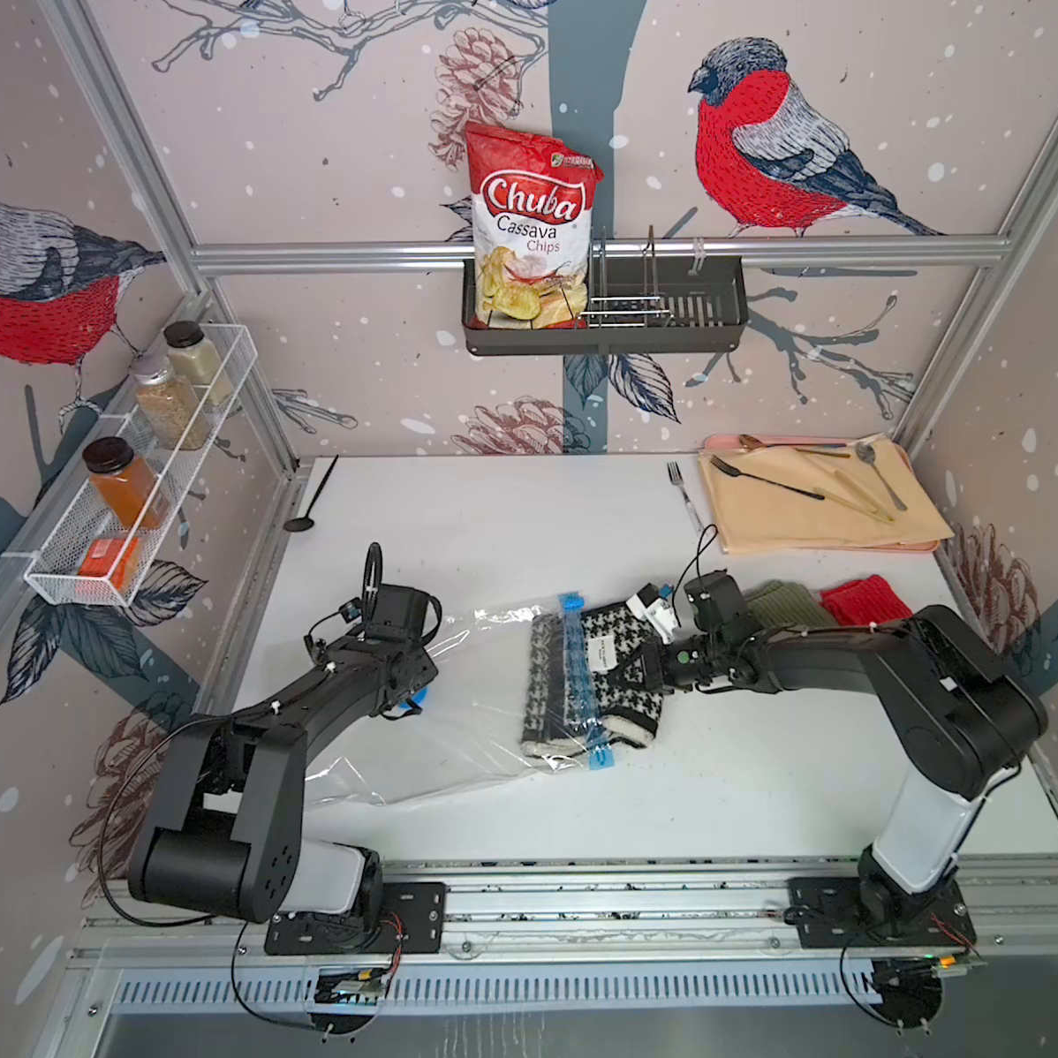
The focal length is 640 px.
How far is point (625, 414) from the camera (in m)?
1.231
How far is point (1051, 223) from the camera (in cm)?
89.6
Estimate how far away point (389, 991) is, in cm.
70.5
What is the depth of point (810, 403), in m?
1.226
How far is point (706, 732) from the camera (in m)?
0.893
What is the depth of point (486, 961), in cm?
72.4
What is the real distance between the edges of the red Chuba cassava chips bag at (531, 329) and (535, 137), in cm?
23.3
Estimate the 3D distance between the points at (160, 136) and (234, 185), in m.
0.097
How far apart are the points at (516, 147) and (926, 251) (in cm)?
64.2
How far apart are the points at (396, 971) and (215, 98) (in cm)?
107.1
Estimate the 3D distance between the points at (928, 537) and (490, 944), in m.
0.915
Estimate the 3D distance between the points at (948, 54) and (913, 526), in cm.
68.7
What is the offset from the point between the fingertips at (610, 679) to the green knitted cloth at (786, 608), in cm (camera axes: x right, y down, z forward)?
27.0, -9.0, 6.4
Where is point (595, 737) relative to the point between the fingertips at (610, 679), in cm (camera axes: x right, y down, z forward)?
-2.5, 6.0, -6.3
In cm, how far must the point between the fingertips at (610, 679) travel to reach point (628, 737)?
9.7
